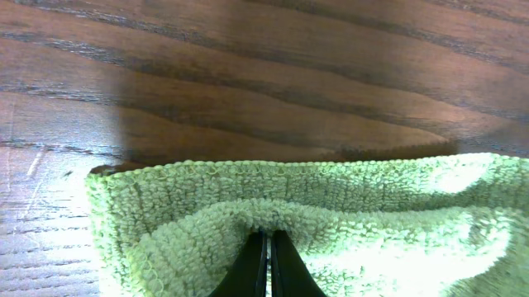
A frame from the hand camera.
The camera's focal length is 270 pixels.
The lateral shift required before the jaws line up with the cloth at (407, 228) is 54 mm to the right.
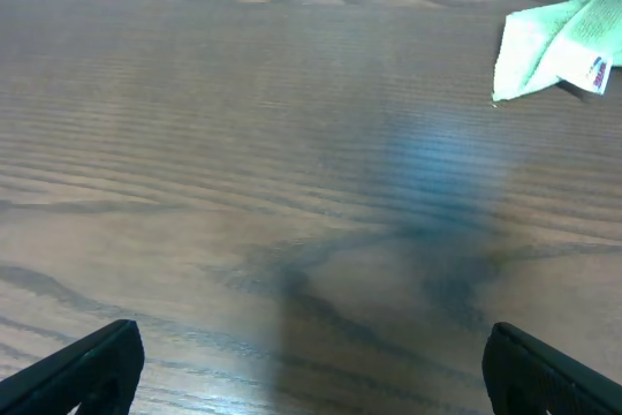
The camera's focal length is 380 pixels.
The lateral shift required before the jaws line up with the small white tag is 176 mm to the right.
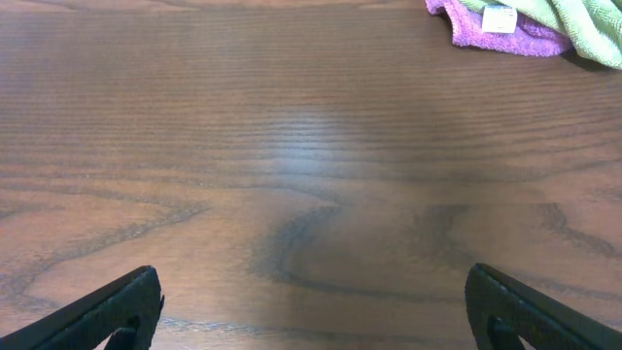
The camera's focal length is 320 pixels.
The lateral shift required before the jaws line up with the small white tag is 138 mm to the right.
